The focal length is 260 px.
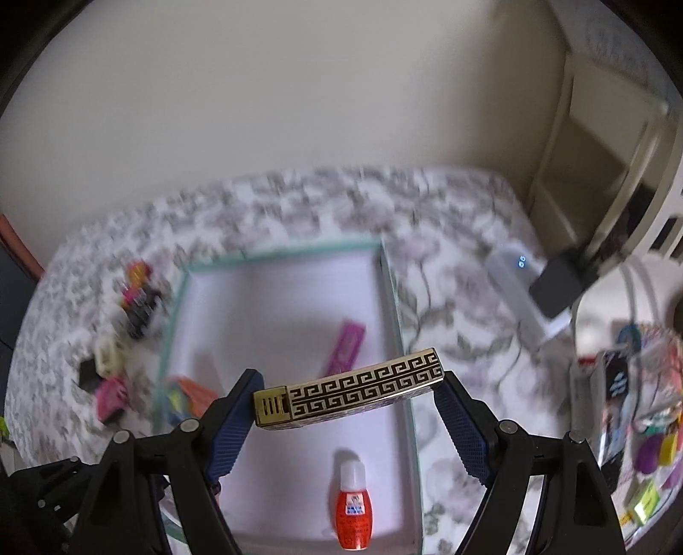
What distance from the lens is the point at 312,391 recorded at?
9.9 centimetres

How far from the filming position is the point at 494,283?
260mm

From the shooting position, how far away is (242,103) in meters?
0.307

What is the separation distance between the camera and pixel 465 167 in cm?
38.3

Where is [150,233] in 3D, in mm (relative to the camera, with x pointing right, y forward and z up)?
(-356, 369, 123)

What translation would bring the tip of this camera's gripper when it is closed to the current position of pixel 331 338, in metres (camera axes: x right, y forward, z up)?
(-0.015, 0.112, 0.002)

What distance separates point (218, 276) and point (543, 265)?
408mm

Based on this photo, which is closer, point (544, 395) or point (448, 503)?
point (448, 503)

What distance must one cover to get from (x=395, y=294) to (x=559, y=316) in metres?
0.175

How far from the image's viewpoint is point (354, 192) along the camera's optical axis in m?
0.354

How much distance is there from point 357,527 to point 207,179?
1.842 ft

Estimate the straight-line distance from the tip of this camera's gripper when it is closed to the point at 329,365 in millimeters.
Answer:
93

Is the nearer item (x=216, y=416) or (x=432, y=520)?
(x=216, y=416)

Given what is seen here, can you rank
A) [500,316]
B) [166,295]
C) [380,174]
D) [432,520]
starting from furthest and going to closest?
[380,174] → [166,295] → [500,316] → [432,520]

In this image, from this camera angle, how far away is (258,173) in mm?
410

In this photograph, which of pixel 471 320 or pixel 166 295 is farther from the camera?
pixel 166 295

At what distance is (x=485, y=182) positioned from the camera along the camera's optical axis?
0.356 metres

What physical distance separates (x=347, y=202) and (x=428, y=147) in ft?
0.600

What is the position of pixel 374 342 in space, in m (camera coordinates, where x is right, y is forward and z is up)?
(0.026, 0.236, -0.037)

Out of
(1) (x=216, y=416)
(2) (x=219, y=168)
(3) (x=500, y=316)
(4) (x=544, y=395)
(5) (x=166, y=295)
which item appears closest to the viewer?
(1) (x=216, y=416)

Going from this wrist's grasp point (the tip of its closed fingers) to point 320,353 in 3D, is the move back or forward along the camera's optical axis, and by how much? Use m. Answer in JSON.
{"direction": "forward", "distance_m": 0.105}

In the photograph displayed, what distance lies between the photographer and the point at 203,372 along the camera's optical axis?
0.759 ft

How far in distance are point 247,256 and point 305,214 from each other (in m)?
0.110

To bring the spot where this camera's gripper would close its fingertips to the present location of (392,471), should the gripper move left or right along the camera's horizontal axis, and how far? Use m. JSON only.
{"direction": "right", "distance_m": 0.035}

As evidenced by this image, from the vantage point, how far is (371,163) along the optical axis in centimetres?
39.7

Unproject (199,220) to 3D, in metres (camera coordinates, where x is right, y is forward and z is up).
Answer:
(-0.237, 0.361, 0.130)
